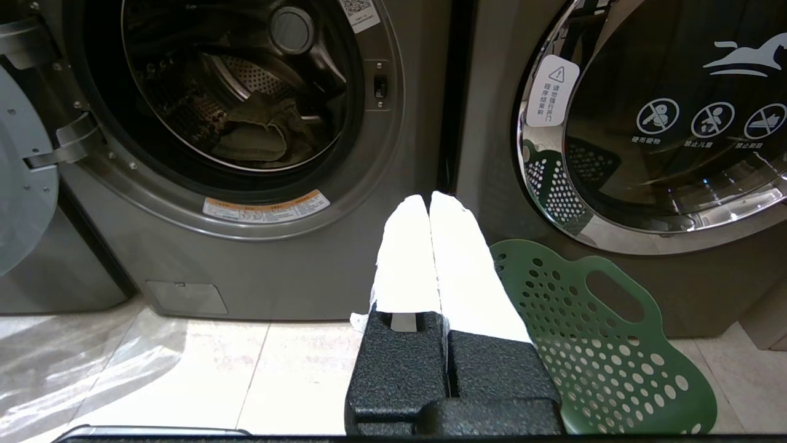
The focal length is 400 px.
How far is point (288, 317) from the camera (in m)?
0.95
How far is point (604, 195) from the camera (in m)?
0.66
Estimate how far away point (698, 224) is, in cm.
66.9
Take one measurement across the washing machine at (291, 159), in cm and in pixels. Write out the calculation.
Actual size ≈ 59.5 cm
Edge pixels: (66, 159), (437, 159)
Size in pixels = 437 - 66 = 371 px
